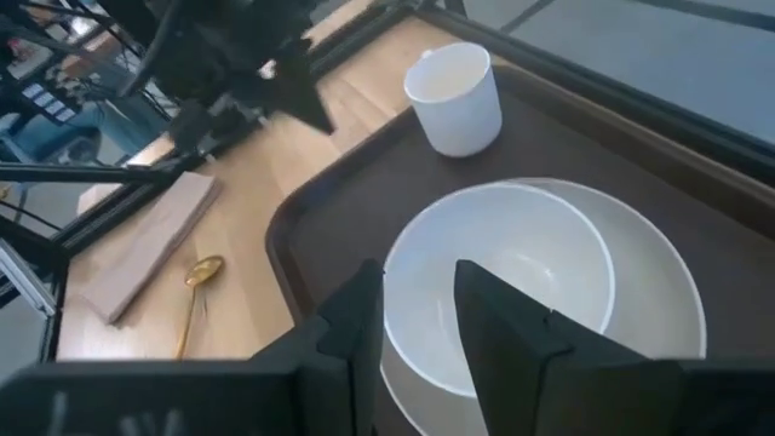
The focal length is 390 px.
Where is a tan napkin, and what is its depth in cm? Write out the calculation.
Pixel: (178, 210)
Edge pixels: (94, 310), (206, 177)
Apparent size = sqrt((206 - 94)^2 + (310 - 177)^2) = 174 px
Actual size ≈ 23.6 cm
Depth = focal length * actual size / apparent size = 390 * 23.6 / 174 = 52.9 cm
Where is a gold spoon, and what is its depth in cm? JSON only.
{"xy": [206, 268], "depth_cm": 48.4}
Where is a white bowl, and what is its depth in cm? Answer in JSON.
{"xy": [506, 225], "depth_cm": 30.7}
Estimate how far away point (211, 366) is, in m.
0.03
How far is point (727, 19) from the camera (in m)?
1.53
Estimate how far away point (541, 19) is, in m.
2.02
